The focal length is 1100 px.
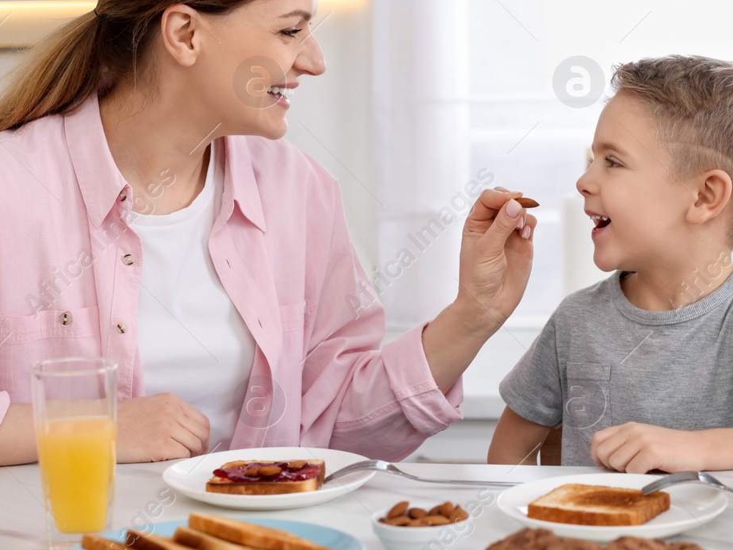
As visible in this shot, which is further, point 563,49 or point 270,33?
point 563,49

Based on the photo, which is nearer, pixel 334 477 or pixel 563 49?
pixel 334 477

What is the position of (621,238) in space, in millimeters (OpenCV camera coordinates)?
(337, -48, 1444)

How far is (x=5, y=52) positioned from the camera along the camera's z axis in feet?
9.70

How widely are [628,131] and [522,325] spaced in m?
1.25

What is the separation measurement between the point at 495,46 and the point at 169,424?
165 centimetres

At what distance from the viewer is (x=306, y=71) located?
157cm

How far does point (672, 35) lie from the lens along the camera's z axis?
256 centimetres

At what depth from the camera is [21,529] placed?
1021mm

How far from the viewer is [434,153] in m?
2.66

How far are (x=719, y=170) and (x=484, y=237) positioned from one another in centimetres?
33

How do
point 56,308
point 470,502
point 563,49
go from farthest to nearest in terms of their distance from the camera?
point 563,49
point 56,308
point 470,502

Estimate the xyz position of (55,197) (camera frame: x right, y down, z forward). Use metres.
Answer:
(-0.41, -0.10, 1.46)

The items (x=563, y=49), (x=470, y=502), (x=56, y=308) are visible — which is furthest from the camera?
(x=563, y=49)

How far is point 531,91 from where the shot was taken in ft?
8.67

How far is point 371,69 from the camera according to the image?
8.74 ft

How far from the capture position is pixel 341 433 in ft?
5.07

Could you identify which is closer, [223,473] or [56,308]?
[223,473]

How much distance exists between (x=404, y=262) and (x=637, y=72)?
1.21 m

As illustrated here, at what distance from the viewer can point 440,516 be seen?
903mm

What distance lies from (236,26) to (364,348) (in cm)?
50

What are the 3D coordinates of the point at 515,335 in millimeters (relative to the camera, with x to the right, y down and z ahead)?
(351, 142, 2593)

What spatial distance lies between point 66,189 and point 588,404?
753 mm
